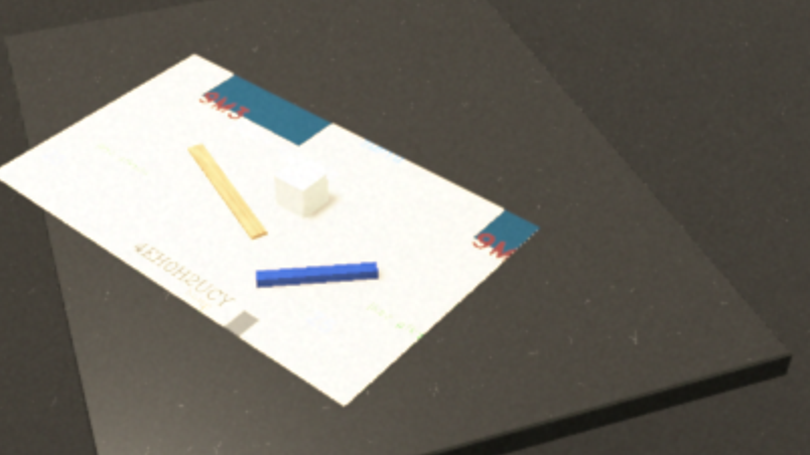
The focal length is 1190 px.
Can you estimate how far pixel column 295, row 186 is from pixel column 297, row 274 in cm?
9.8
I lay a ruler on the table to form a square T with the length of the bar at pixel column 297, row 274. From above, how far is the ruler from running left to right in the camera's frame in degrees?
81
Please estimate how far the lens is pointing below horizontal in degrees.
41
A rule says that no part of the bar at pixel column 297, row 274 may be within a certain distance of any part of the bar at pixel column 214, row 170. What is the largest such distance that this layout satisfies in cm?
5.2
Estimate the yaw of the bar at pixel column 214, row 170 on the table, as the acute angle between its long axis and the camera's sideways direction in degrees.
60
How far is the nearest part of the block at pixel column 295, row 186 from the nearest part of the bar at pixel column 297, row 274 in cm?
7.7
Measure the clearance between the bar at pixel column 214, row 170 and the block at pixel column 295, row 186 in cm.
2.6
